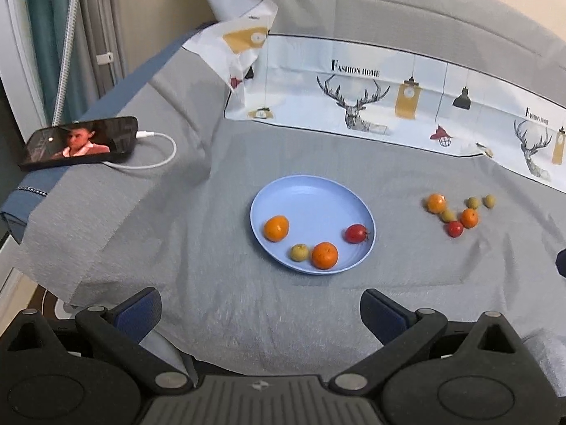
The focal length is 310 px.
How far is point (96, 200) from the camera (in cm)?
27.9
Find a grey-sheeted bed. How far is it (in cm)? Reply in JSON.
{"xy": [231, 313], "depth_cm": 36.2}
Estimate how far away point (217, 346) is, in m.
0.334
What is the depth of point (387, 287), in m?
0.396
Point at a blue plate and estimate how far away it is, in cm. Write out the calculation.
Position in the image: (313, 193)
Opposite edges: (252, 203), (373, 247)
Span in the image = √((373 - 252)² + (247 - 203)²) = 129 px
Physical span ≈ 18.9 cm
Depth = focal length · physical span / span in the image = 310 · 18.9 / 129 = 45.4 cm
